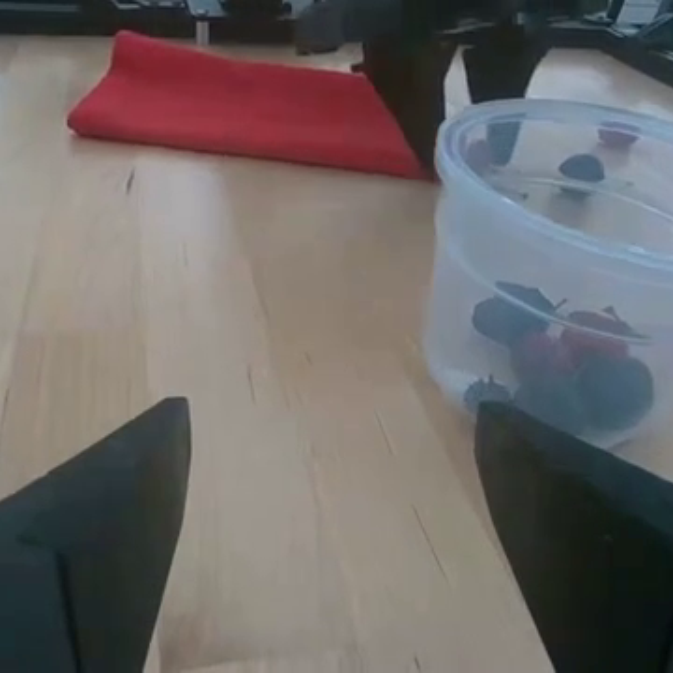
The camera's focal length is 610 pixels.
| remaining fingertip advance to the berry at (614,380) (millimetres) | 72 |
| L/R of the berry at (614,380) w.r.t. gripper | right |
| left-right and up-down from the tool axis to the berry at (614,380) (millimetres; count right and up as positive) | 89, -20 |
